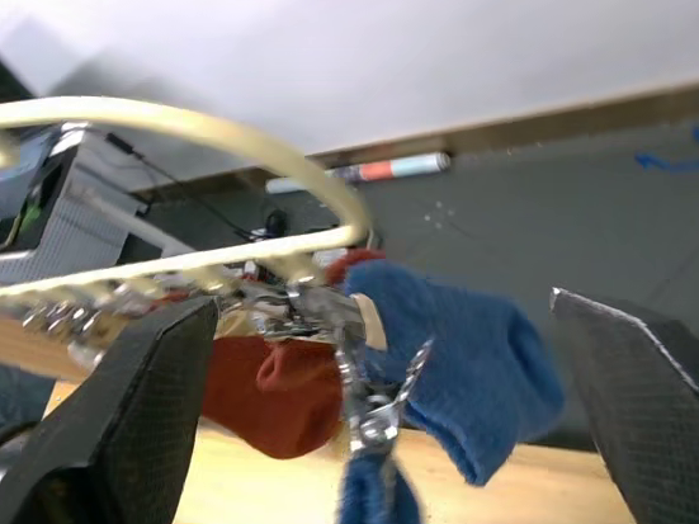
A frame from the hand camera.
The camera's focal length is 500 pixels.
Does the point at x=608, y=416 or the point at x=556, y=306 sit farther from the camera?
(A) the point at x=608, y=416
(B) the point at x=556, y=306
B
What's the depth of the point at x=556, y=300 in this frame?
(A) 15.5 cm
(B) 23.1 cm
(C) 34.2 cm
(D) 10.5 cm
D
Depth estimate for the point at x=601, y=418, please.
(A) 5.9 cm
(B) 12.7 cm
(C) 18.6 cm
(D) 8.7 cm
D
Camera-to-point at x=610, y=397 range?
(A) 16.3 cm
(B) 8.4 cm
B
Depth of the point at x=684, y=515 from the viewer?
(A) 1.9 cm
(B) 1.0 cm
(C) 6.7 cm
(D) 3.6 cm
C
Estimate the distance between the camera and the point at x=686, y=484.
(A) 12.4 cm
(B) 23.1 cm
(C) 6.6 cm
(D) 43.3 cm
C
